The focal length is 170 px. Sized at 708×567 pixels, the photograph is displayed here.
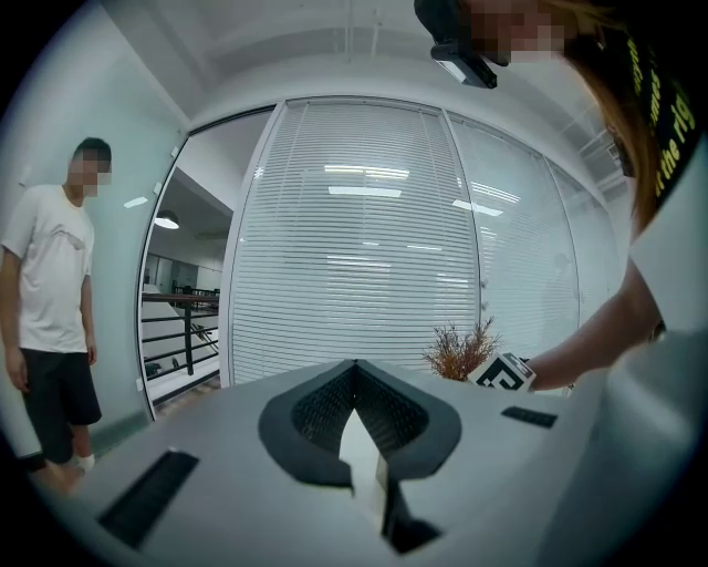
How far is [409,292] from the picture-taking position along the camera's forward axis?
2.124 ft

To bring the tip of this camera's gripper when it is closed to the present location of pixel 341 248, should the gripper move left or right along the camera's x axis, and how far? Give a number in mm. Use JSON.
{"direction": "left", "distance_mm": 63}

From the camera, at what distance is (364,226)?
68.1cm

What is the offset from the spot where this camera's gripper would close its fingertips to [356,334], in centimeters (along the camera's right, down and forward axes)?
(-0.1, 15.6, 52.0)

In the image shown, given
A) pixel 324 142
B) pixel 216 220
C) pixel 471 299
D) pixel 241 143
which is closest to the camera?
pixel 471 299

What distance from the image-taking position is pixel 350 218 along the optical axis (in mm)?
685

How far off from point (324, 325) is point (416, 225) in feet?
1.86

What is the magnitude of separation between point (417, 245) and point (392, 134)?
2.244ft

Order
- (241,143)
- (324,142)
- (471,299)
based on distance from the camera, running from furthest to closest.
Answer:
(241,143) → (324,142) → (471,299)

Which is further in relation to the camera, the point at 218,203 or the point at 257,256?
the point at 218,203

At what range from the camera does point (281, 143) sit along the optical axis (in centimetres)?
73.9

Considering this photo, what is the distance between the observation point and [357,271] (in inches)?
25.92

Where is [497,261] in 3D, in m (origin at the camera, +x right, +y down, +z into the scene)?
(0.683, -0.093, 0.659)

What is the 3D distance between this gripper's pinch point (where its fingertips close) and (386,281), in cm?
55.8

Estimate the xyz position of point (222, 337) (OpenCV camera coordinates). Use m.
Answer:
(-0.576, 0.245, 0.599)

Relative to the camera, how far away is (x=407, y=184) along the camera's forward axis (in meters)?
0.71

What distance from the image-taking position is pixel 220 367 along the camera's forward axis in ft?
1.92

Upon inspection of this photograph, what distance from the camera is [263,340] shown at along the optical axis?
0.63 m

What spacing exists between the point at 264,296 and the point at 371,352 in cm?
49.0

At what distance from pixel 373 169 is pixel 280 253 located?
58.3 cm

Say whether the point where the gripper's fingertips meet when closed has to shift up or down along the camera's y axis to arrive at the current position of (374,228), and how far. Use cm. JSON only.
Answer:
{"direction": "up", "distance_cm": 27.4}

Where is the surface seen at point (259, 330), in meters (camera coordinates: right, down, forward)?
(-0.400, 0.207, 0.631)

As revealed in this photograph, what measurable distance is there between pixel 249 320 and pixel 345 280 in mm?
446

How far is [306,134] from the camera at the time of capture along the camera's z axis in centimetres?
74.9

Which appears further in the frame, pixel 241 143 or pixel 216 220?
pixel 216 220

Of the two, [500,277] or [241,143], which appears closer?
[500,277]

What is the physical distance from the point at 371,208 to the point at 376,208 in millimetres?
24
